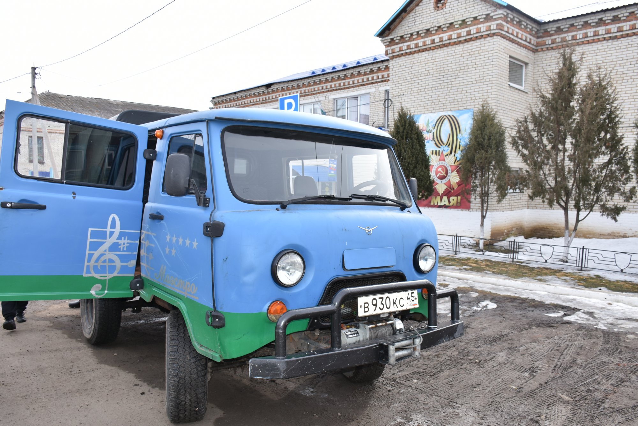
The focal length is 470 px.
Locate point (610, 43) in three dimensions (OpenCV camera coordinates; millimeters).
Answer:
(7997, -4657, 12945)

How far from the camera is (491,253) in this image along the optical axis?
12234 millimetres

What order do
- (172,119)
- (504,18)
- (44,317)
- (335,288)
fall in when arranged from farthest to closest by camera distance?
(504,18) > (44,317) > (172,119) > (335,288)

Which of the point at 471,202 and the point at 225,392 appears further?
the point at 471,202

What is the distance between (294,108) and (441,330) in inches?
308

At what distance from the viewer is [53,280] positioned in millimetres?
3910

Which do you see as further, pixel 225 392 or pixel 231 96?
pixel 231 96

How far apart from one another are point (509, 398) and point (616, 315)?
362 cm

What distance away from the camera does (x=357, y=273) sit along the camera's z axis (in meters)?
3.25

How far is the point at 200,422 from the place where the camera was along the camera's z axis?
3.46m

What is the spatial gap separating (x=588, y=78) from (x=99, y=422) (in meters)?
11.3

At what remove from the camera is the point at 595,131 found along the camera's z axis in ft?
32.8

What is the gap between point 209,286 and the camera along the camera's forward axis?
303 centimetres

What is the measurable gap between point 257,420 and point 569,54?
35.0 feet

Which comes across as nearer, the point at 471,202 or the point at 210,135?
the point at 210,135

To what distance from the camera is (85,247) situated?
3.97 m

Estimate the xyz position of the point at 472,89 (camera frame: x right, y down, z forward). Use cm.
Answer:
(453, -363, 1391)

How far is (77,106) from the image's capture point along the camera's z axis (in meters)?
30.6

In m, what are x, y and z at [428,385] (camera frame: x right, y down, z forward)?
(0.96, 1.51, 4.15)

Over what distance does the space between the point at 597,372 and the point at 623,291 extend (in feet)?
13.9

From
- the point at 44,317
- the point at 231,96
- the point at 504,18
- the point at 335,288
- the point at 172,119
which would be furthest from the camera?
the point at 231,96

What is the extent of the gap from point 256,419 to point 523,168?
13588mm

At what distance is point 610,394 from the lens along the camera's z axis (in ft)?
13.0
